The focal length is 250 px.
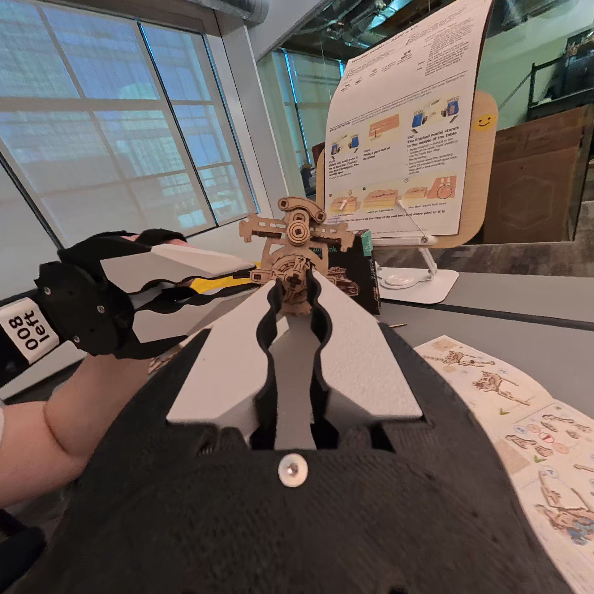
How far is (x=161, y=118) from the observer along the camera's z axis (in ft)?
8.809

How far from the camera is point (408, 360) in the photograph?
0.079 m

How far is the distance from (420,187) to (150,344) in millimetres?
475

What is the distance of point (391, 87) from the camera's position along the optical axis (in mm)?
458

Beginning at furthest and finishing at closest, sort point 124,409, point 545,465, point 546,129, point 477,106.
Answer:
1. point 546,129
2. point 477,106
3. point 545,465
4. point 124,409

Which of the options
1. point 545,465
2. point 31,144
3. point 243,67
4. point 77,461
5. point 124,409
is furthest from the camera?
point 243,67

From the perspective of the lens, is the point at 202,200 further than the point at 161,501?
Yes

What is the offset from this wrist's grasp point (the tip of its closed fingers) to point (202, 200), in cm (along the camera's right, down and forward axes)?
(-117.4, -118.2, 293.7)

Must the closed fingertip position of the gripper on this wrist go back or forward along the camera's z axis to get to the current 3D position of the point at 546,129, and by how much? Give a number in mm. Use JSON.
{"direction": "forward", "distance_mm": 1681}

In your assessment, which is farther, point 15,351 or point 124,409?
point 15,351

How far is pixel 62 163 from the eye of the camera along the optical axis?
2174 millimetres

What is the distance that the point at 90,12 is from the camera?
7.195 ft

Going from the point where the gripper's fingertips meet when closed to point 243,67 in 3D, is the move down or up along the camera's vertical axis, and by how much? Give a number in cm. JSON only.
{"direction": "up", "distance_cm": 270.9}

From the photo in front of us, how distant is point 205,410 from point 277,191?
3783mm

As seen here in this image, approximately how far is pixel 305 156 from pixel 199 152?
192.3cm

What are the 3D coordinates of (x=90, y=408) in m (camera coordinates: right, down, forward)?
(-0.248, 0.134, 0.300)

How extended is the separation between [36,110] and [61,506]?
2.831m

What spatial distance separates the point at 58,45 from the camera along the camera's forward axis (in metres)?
2.084

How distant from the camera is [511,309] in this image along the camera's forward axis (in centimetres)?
42.6

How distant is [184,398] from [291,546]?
1.68 inches

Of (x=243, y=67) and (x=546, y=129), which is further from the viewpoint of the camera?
(x=243, y=67)

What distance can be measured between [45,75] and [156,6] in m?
1.328

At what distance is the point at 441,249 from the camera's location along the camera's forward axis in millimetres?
2571

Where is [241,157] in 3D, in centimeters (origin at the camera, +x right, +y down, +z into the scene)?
(-76.2, -190.5, 339.9)

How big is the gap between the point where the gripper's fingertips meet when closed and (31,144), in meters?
3.125

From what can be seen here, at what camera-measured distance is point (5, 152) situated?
76.55 inches

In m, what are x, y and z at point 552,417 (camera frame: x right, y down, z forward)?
(0.265, 0.125, 0.259)
